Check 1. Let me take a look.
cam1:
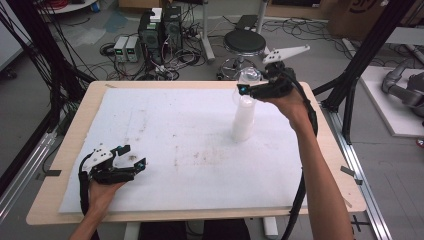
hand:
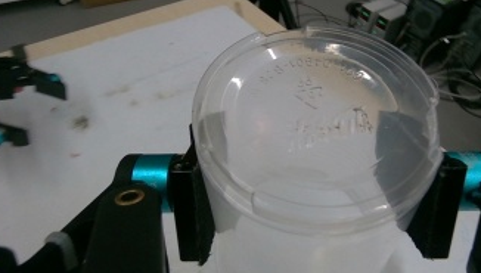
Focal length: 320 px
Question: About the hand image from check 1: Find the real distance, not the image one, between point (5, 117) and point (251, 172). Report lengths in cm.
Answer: approximately 50.9 centimetres

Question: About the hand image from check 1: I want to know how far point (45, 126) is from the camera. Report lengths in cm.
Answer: approximately 45.6 centimetres

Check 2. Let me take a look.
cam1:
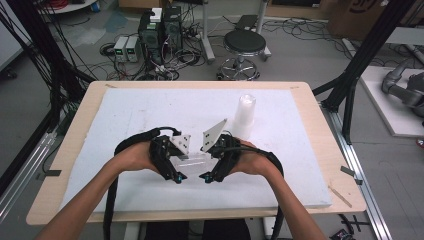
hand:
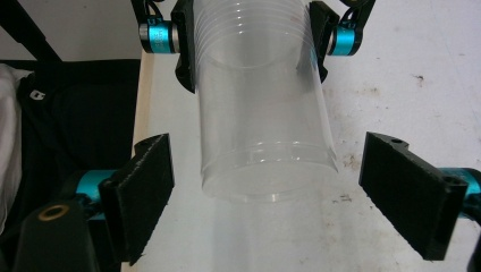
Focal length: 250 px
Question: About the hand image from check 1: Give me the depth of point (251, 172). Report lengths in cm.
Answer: approximately 7.6 centimetres

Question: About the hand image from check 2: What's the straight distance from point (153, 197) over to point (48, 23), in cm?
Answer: approximately 132.1 centimetres

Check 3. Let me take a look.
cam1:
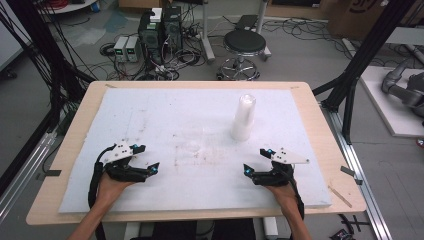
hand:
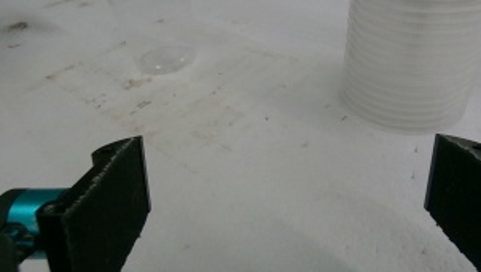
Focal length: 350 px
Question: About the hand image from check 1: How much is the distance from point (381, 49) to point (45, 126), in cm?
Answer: approximately 47.6 centimetres

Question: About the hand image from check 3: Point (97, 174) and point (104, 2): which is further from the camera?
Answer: point (104, 2)

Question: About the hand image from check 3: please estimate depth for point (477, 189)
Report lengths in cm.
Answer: approximately 7.9 centimetres

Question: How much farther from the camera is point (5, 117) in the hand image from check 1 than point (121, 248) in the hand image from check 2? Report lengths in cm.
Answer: 39.8 centimetres

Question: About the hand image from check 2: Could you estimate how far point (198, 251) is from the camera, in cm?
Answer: approximately 18.3 centimetres

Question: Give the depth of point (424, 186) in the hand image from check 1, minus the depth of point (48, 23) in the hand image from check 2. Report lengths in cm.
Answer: -96.1 centimetres

